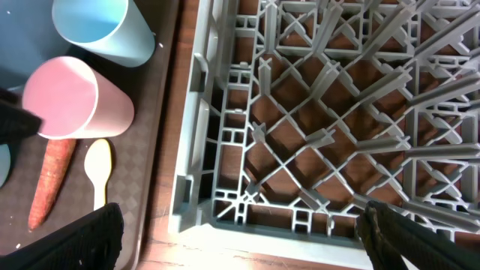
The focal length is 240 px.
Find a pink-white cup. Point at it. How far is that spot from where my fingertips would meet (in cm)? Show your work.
Where the fingertips would meet: at (237, 223), depth ≈ 9.5 cm
Pink-white cup: at (82, 106), depth ≈ 25.4 cm
Ahead = object depth - fingertip depth = 25.4 - 9.5 = 15.9 cm
Right of the fingertips ≈ -16.3 cm
Down from the fingertips ≈ -6.4 cm
Total distance = √(ahead² + right² + down²) = √(15.9² + (-16.3)² + (-6.4)²) = 23.7 cm
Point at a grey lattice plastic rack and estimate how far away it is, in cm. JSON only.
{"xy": [442, 100], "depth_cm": 22.5}
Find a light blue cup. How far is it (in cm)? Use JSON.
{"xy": [102, 25], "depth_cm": 27.0}
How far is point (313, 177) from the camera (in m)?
0.271
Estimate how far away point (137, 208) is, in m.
0.285
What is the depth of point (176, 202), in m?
0.185
